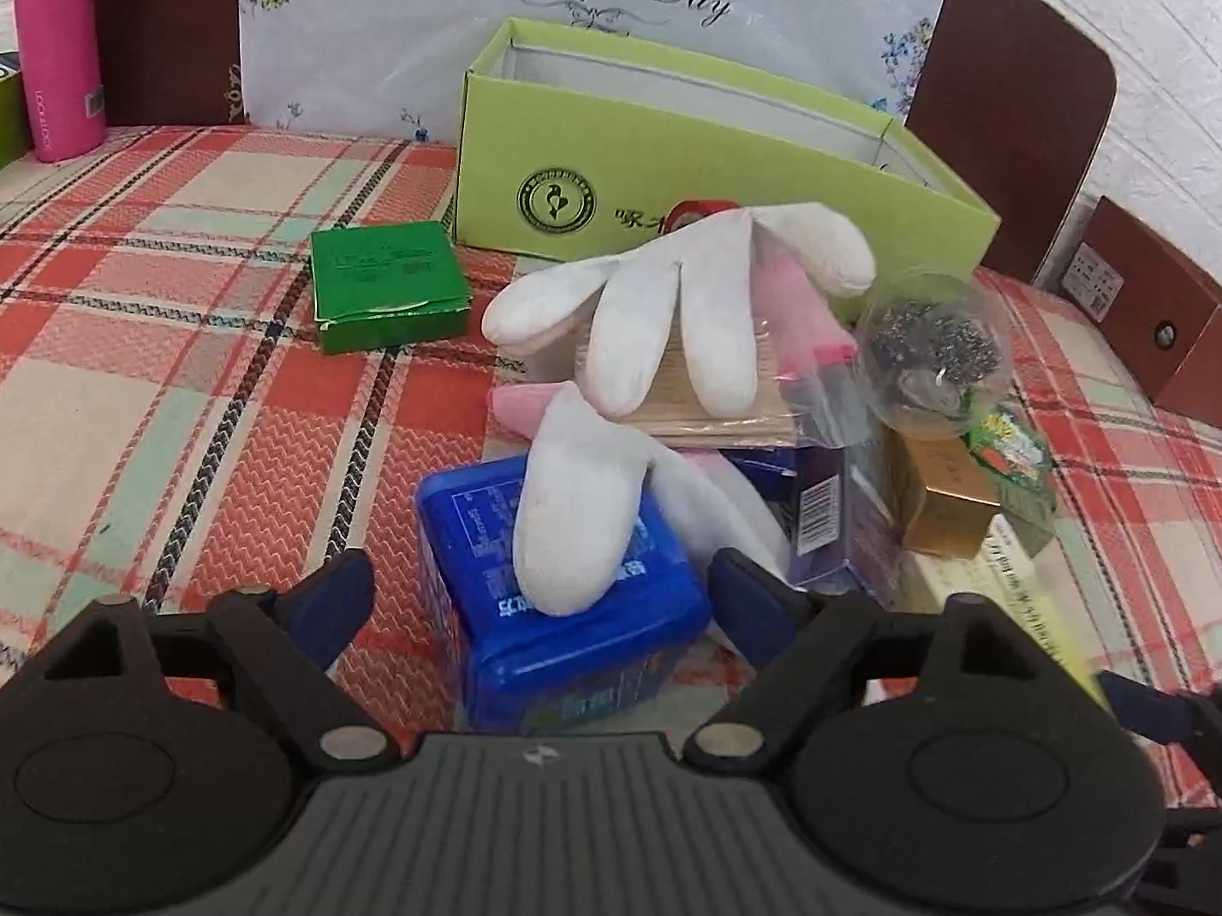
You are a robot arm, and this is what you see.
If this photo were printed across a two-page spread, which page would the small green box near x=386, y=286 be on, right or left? left
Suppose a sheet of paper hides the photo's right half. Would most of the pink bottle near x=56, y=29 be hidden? no
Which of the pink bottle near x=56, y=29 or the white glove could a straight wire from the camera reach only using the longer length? the pink bottle
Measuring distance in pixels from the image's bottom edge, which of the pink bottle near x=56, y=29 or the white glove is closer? the white glove
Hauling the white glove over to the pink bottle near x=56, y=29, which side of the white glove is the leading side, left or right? left
